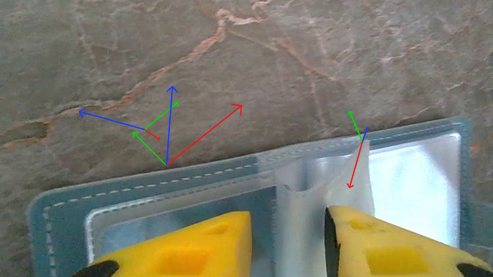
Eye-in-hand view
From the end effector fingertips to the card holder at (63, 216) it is six centimetres.
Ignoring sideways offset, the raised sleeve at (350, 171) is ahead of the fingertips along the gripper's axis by three centimetres.
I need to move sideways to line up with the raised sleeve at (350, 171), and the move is two centimetres right.
